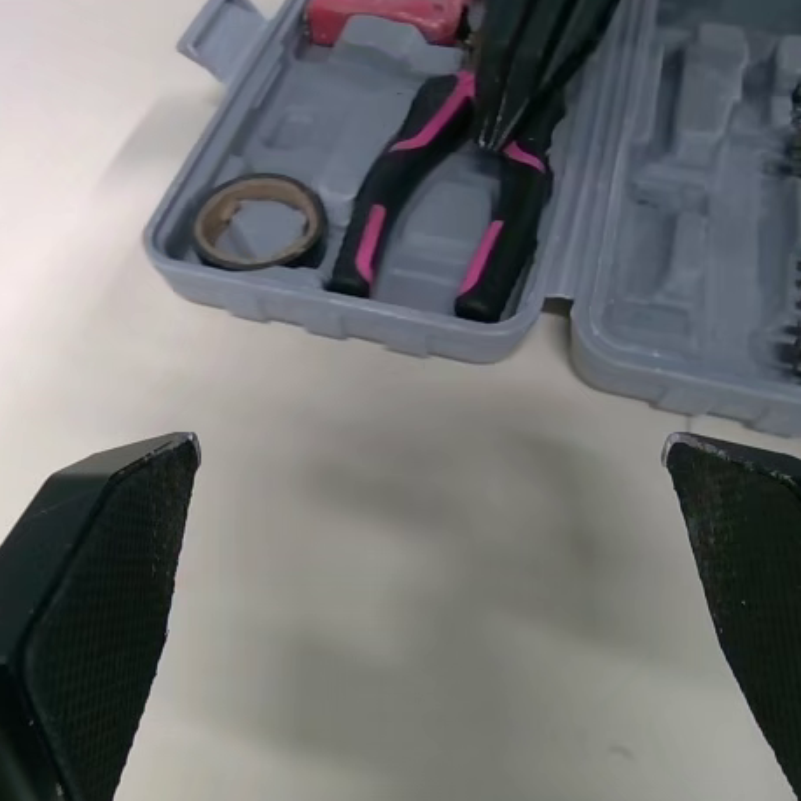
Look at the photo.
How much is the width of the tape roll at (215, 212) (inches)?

Approx. 1.6 in.

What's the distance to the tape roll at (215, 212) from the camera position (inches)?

Approx. 8.5 in.

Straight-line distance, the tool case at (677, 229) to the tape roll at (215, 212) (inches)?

Approx. 5.6 in.

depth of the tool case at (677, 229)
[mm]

Approx. 212 mm.

